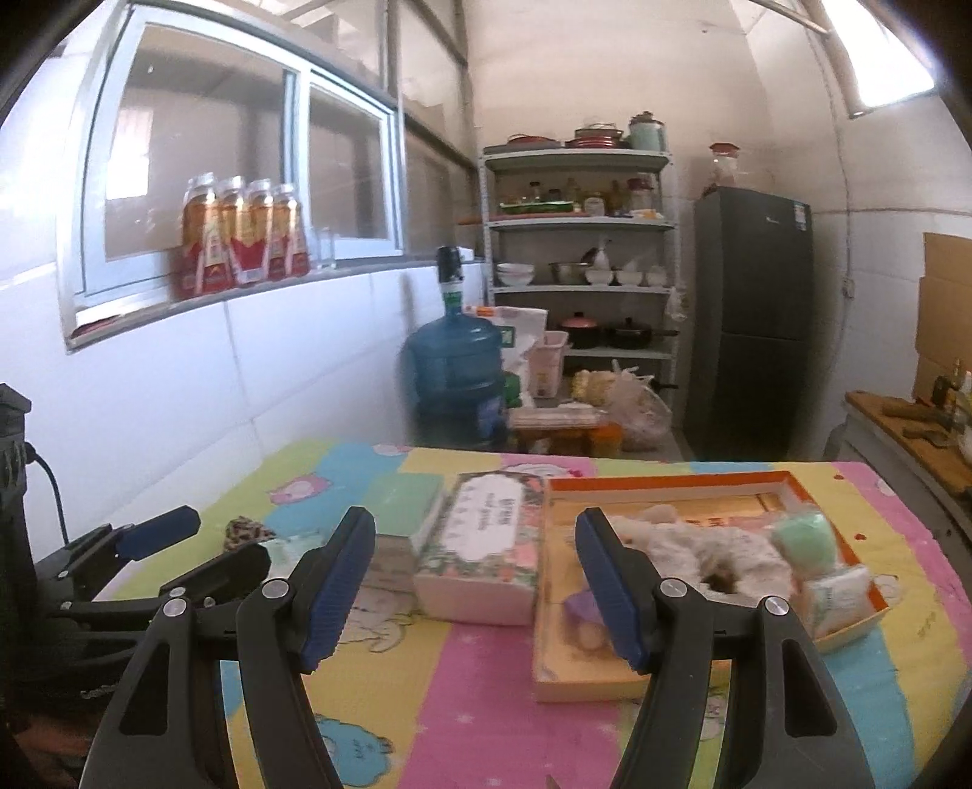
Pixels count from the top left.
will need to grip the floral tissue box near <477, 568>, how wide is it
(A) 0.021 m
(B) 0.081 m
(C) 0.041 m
B
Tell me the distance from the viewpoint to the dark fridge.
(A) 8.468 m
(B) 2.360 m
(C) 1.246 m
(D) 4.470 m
C
